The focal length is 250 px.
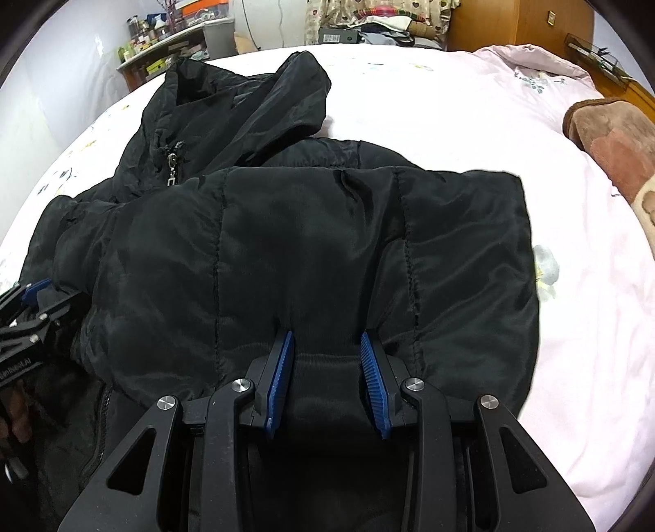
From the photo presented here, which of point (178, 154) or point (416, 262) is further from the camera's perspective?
point (178, 154)

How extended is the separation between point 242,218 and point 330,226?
0.047 m

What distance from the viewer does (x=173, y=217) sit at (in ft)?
0.416

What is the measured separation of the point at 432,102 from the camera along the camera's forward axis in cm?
28.6

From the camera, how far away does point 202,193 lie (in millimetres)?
131

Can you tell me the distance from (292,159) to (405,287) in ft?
0.465

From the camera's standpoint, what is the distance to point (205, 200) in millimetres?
130

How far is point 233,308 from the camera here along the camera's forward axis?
12.1 cm

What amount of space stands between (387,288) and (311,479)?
10.1 centimetres

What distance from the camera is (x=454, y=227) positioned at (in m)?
0.122

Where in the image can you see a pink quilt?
(532,61)

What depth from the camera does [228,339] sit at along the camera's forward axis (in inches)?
4.69

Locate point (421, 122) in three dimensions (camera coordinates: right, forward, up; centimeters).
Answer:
(11.5, 24.9, 18.5)

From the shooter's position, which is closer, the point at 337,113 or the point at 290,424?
the point at 290,424

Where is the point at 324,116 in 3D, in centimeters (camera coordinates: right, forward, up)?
(-0.1, 21.7, 15.9)

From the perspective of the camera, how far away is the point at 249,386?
0.074 metres

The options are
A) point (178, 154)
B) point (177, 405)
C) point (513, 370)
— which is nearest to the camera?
point (177, 405)

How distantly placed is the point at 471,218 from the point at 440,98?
31.8 cm
